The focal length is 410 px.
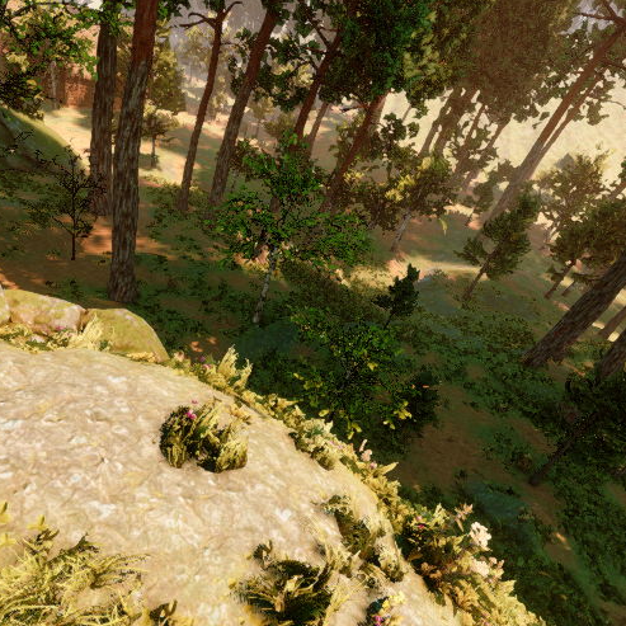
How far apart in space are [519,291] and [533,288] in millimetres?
4121

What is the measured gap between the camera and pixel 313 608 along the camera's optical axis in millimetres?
2317

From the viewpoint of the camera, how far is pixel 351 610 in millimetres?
2700

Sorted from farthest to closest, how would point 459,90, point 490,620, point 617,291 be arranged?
point 459,90, point 617,291, point 490,620

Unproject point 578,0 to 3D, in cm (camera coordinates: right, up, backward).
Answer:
(2981, 3505, -5064)

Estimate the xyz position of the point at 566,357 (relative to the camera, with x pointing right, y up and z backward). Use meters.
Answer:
(15.56, -2.86, -25.87)

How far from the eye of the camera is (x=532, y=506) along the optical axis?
1411cm

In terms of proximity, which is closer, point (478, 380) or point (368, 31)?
point (478, 380)

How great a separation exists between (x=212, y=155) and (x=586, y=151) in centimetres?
7561

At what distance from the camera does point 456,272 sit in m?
38.3

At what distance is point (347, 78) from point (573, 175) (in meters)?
38.0

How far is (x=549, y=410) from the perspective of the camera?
1438 centimetres

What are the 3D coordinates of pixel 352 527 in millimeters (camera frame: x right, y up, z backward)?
(338, -1880, -3440)

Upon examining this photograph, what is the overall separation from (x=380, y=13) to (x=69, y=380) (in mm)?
23375

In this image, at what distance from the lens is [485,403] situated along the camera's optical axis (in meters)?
19.2

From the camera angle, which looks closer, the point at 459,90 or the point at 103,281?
the point at 103,281

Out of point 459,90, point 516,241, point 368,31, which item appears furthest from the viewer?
point 459,90

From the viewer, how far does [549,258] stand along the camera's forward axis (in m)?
52.1

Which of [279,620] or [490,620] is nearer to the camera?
[279,620]

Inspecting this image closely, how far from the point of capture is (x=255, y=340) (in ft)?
58.0

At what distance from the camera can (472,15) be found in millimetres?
34564

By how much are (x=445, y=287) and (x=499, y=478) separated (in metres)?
21.5

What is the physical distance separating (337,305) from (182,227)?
35.7ft
